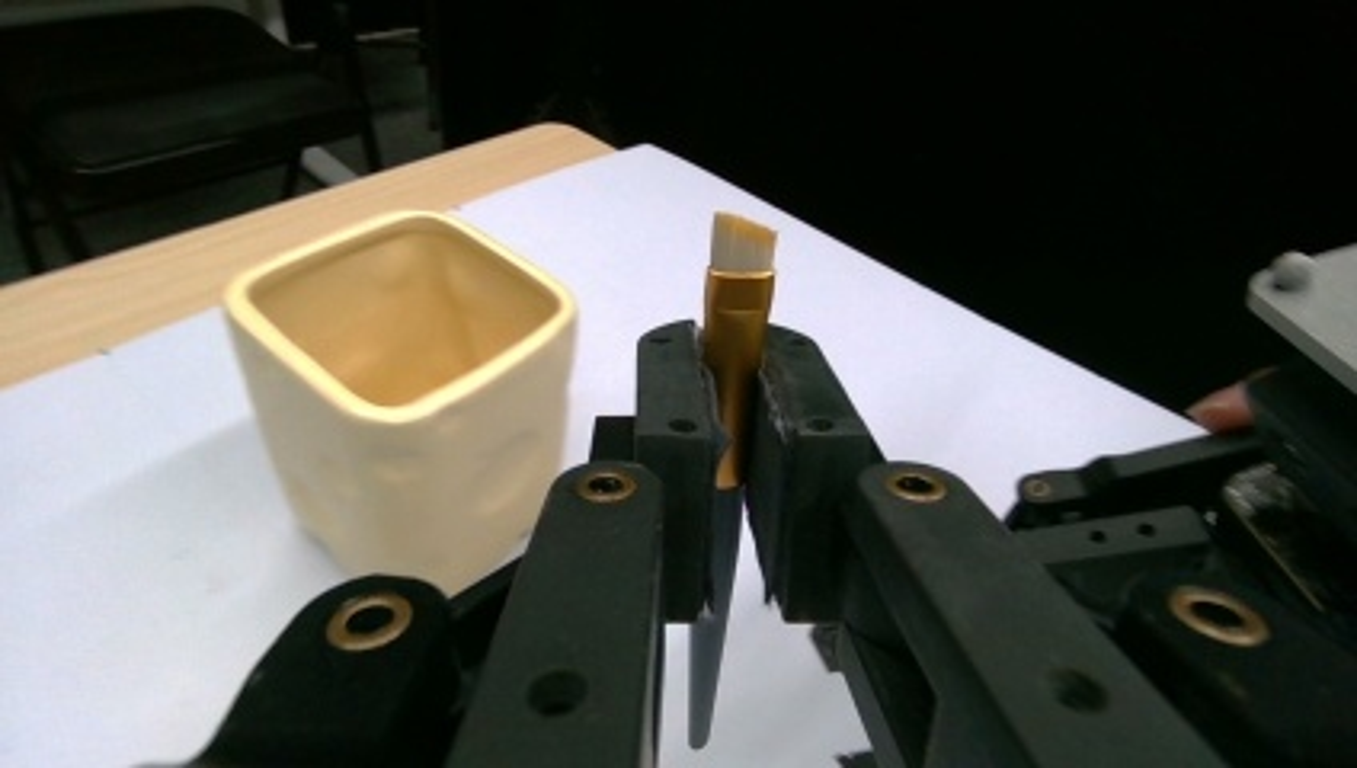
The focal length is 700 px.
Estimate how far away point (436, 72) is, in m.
1.254
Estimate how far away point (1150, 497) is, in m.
0.165
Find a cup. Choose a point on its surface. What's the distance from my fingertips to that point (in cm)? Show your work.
Where the fingertips would meet: at (737, 430), depth ≈ 11.4 cm
Cup: at (401, 328), depth ≈ 26.3 cm
Ahead = object depth − fingertip depth = 26.3 − 11.4 = 14.9 cm
Right of the fingertips ≈ -11.5 cm
Down from the fingertips ≈ -2.9 cm
Straight-line distance = √(ahead² + right² + down²) = √(14.9² + (-11.5)² + (-2.9)²) = 19.0 cm
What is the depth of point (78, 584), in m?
0.237
